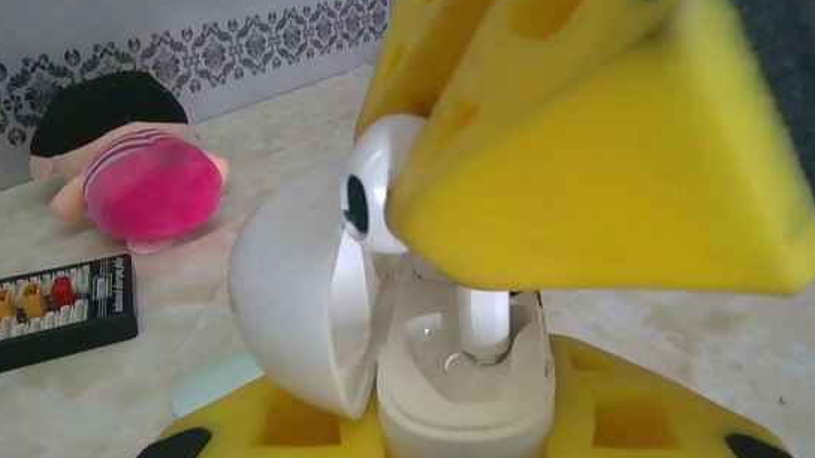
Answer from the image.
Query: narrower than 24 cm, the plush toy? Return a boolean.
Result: true
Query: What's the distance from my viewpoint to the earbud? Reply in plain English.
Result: It's about 6.1 cm away.
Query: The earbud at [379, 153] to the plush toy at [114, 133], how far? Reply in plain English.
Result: Just about 45.9 cm.
